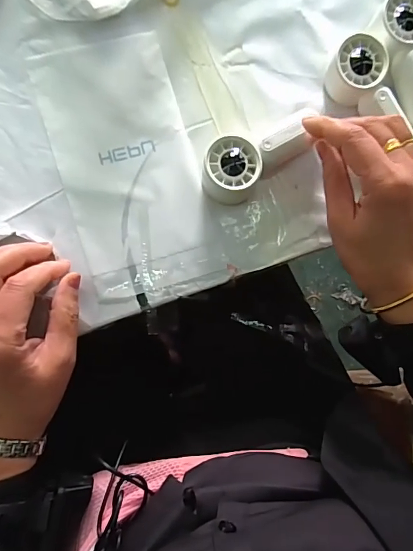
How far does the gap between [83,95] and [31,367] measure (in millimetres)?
228

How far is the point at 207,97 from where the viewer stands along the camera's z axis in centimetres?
38.6

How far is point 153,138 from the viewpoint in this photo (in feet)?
1.237

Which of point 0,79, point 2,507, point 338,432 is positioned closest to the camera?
point 2,507

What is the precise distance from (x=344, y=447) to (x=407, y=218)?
0.184m

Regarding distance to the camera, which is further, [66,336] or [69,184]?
[69,184]

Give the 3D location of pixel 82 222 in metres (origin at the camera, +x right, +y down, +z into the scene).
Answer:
(-0.101, -0.042, 0.367)

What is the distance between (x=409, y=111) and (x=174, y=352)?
35.6cm

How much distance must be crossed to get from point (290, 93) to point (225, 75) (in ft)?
0.195

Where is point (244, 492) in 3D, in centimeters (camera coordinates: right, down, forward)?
(2.8, 16.2, 29.2)

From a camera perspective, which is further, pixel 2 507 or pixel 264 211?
pixel 264 211

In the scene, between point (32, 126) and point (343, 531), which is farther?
point (32, 126)

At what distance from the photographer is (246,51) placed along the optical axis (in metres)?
0.394

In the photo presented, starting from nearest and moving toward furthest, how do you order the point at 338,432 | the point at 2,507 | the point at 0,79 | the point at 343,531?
the point at 343,531 → the point at 2,507 → the point at 338,432 → the point at 0,79

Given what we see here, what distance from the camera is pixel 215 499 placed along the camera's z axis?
0.289 m

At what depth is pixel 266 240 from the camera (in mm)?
373

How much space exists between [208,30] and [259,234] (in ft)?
0.598

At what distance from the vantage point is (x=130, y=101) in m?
0.380

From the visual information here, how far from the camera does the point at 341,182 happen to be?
1.024 feet

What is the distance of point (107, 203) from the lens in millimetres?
370

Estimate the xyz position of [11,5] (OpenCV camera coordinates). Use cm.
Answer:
(-15.6, -21.8, 39.0)

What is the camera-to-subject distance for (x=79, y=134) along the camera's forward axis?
37.7 cm

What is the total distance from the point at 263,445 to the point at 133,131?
1.026 ft
